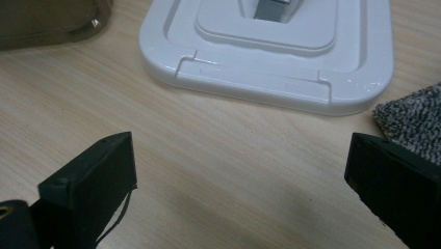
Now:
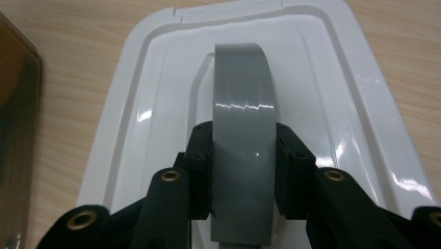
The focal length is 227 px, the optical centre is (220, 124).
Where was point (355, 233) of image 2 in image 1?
on the gripper
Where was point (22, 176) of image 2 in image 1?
out of view
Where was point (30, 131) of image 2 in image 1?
out of view
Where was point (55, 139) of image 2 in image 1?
out of view
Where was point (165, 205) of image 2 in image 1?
on the gripper
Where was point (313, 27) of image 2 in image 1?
out of view
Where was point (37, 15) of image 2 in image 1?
out of view
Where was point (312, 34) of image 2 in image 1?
out of view
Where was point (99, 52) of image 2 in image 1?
out of view
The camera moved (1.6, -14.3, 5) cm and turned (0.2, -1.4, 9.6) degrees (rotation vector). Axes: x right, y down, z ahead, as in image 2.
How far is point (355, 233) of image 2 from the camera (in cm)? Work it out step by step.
Same point in image 1: it moves with the camera, so can't triangulate
Depth by eye ≈ 4.7 cm
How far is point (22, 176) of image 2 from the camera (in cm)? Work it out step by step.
Same point in image 1: out of view, so can't triangulate
Depth by eye ≈ 14.8 cm
